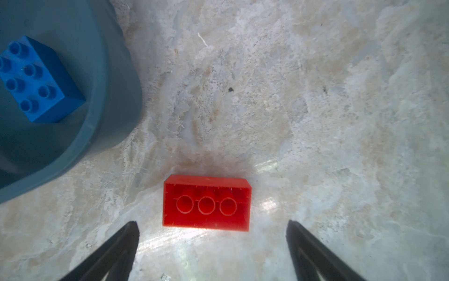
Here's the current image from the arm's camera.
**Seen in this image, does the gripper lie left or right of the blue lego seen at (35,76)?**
right

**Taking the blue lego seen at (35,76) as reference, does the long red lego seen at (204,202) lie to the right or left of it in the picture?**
right

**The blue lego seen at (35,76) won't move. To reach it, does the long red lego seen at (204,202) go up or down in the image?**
up

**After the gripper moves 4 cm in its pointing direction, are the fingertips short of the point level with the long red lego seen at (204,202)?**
no

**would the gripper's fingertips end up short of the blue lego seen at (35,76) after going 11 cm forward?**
no

